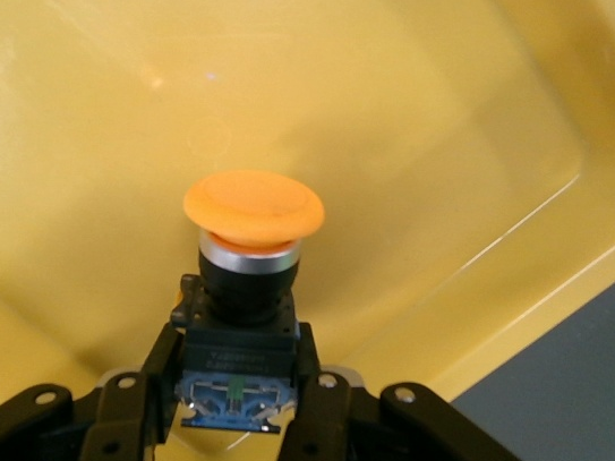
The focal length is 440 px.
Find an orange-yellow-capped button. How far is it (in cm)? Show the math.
Pixel: (255, 208)
Opposite edges: (185, 208), (323, 208)
Apparent size = 323 − 185 = 138 px
Physical size ≈ 3.9 cm
Distance from the camera = focal length × physical size / apparent size = 440 × 3.9 / 138 = 12.4 cm
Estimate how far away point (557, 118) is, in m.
0.17
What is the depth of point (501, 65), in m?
0.16
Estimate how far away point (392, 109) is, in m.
0.17
